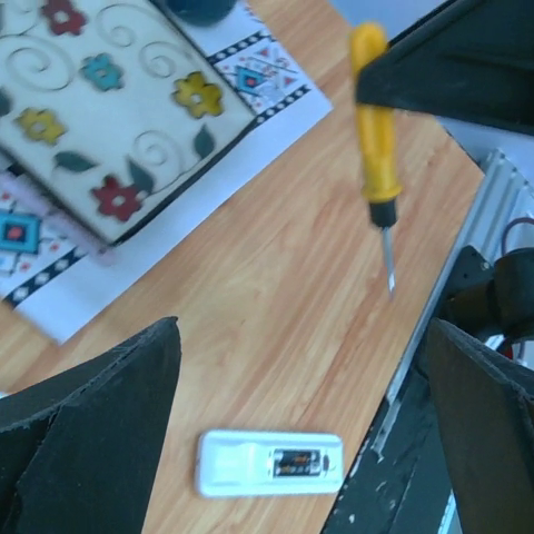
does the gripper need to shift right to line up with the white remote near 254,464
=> no
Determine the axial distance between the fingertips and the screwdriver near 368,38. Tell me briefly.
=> The screwdriver near 368,38: 10.5 centimeters.
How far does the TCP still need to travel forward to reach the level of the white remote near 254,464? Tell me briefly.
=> About 4.0 centimeters.
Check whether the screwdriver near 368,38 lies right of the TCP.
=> yes
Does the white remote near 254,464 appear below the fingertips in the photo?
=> Yes.
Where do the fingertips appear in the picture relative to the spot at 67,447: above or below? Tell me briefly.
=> In the picture, the fingertips are above the spot at 67,447.
